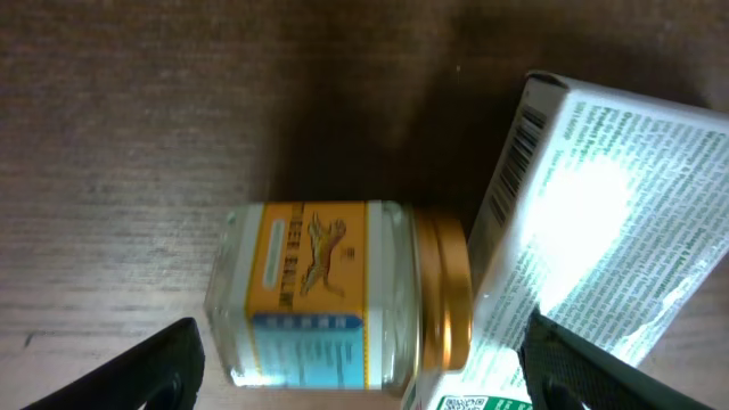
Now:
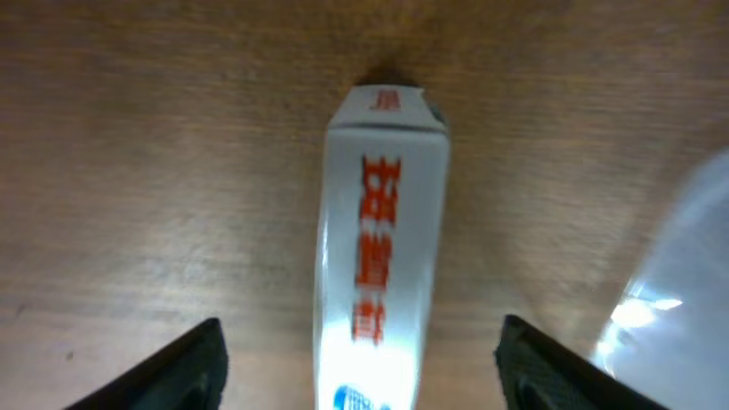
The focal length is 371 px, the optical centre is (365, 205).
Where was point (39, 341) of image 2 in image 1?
[57, 378]
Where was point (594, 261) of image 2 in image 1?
out of view
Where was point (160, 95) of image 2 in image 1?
[264, 14]
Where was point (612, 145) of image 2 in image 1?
out of view
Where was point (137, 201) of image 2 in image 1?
[213, 179]
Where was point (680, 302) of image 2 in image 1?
out of view
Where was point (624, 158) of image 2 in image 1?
out of view
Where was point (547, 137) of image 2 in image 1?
out of view
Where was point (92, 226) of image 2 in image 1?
[142, 219]
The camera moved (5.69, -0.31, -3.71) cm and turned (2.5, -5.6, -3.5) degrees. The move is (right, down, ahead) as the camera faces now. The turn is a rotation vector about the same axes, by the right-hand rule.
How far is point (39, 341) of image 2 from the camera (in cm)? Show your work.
Same point in image 1: (57, 378)
Lens distortion: small
Without the rotation = (57, 378) rotated by (-2.5, 5.6, 3.5) degrees = (99, 367)
Shift in x = 99 − 39 = 60 px
Pixels from centre = 99 − 365 = -266 px
Depth = (focal length × move right − pixels from centre × move ahead) ÷ shift = (371 × 5.69 − (-266) × (-3.71)) ÷ 60 = (2110.99 − 986.86) ÷ 60 = 1124.13 ÷ 60 = 18.7 cm
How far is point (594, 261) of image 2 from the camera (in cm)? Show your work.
Same point in image 1: out of view, so can't triangulate
Estimated depth ≈ 12.9 cm
